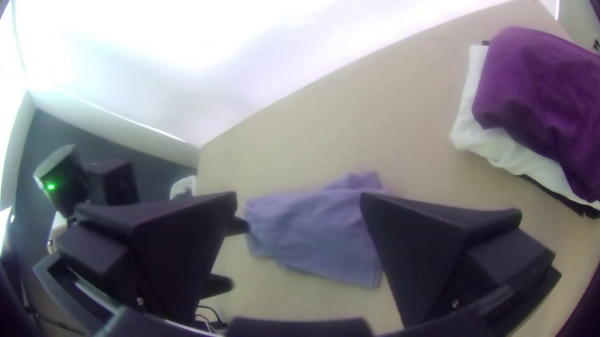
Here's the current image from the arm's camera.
The real-world distance between point (427, 218) and point (349, 278) is approximately 31.4 centimeters.
Comparing how far point (417, 52) and point (180, 130) are from the camera, the farther is point (180, 130).
Along the optical axis, point (471, 195) lies beyond point (427, 218) by 16.3 centimeters.
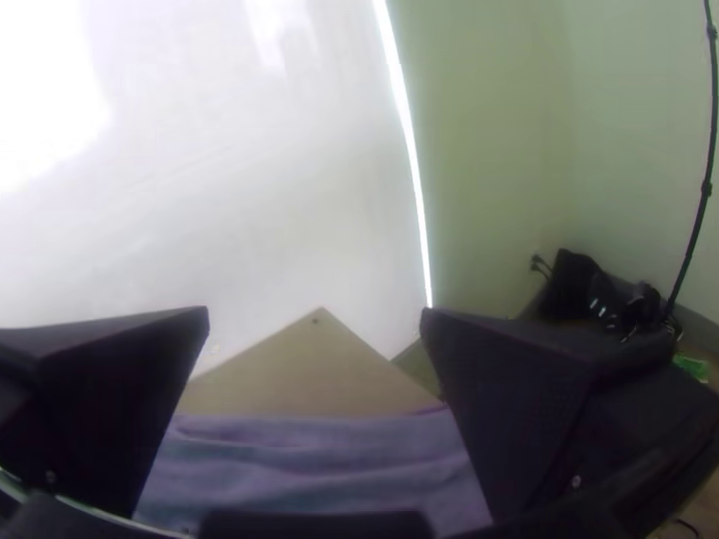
The real-world distance between point (92, 33) and point (321, 78) is approximately 33.4 centimeters.
Comparing how far point (64, 110) and point (335, 19) are from the camera, the farther is point (335, 19).
Along the optical axis, point (321, 78) lies beyond point (480, 394) by 37.0 centimeters.
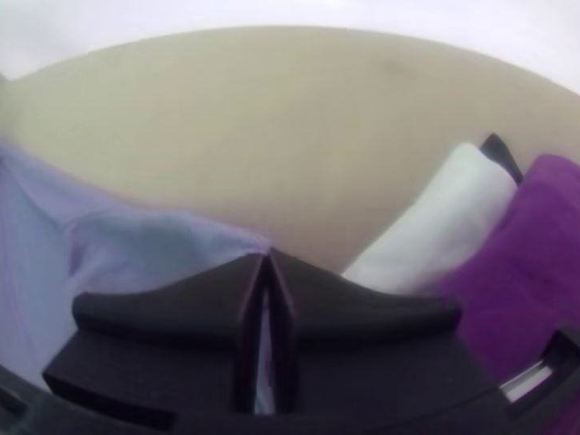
The real-world distance between point (420, 61) and point (380, 364) is approximately 22.6 centimeters.
Comparing how far point (380, 364) and point (286, 66) are from the camera, the farther is point (286, 66).
Along the optical axis, point (420, 61) lies beyond point (452, 306) by 13.9 centimeters.
